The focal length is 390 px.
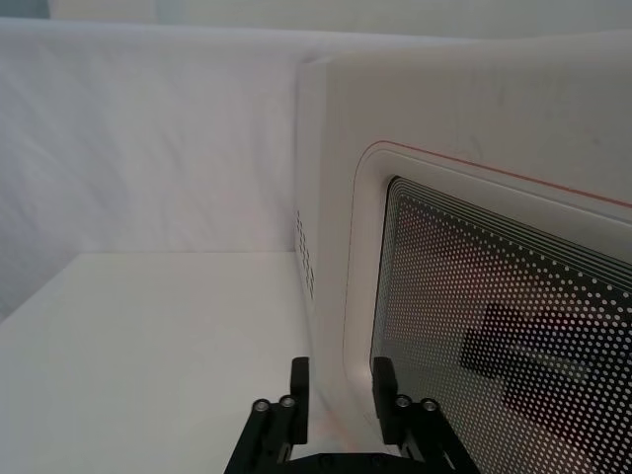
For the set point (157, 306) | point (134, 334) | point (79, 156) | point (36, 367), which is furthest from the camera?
point (79, 156)

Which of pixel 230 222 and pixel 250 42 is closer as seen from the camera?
pixel 250 42

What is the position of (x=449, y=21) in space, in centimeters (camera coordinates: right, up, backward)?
(19.5, 32.4, -58.3)

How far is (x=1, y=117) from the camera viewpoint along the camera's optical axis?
18.58 inches

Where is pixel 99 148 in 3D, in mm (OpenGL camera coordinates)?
(-284, 114, -500)

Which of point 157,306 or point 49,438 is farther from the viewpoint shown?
point 157,306

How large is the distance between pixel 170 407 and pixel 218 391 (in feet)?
0.13

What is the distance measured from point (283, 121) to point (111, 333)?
0.32m

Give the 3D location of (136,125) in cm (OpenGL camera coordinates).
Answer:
(-23.2, 14.1, -49.4)

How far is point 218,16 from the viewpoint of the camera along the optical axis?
0.54 m

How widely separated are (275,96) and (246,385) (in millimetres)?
346

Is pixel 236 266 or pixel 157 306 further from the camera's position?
pixel 236 266

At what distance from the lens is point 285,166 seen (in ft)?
1.76

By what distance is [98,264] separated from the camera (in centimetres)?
52.3

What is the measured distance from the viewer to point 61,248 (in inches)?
21.54

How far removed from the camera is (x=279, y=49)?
1.560 feet

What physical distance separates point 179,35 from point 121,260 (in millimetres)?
300

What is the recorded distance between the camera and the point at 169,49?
46.2cm

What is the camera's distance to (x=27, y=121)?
47.7cm

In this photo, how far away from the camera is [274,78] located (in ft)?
1.60

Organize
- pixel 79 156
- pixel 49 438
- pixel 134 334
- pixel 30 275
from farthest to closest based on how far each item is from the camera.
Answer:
pixel 30 275 > pixel 79 156 > pixel 134 334 > pixel 49 438

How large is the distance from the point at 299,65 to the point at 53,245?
41.9cm

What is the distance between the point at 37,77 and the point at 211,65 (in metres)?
0.20
